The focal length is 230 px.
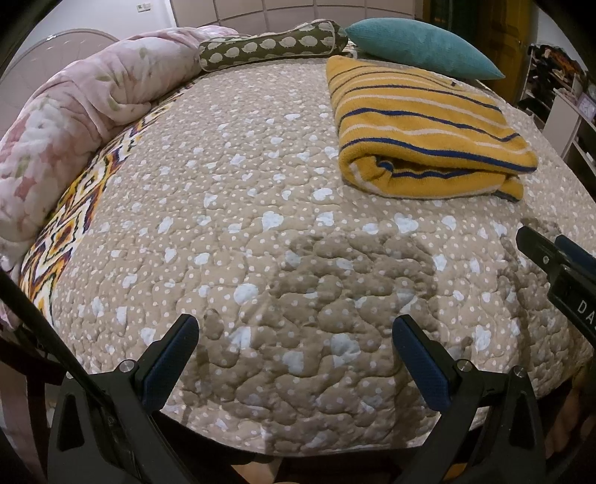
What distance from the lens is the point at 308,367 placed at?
11.1cm

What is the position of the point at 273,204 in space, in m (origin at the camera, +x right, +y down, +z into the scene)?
(-0.018, -0.035, 0.177)

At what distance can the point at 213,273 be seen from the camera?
14.4 centimetres

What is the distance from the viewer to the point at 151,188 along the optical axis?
8.46 inches

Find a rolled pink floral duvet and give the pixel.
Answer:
[75,123]

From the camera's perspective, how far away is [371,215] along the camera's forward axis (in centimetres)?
15.9

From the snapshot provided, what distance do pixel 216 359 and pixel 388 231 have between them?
0.451ft

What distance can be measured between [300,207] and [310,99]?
218 mm

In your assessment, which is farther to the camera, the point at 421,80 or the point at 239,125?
the point at 239,125

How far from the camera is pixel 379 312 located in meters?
0.122

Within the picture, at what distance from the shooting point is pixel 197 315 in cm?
12.8

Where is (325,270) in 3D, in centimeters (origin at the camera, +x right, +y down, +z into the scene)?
(1.8, 1.3, 13.9)

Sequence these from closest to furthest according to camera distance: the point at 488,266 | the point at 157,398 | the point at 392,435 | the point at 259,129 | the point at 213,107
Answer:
the point at 157,398 < the point at 392,435 < the point at 488,266 < the point at 259,129 < the point at 213,107

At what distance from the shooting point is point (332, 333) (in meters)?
0.120

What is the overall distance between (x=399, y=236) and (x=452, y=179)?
77 mm

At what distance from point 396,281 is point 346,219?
2.22 inches

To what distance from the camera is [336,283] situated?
0.134 m

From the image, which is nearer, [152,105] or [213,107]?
[213,107]
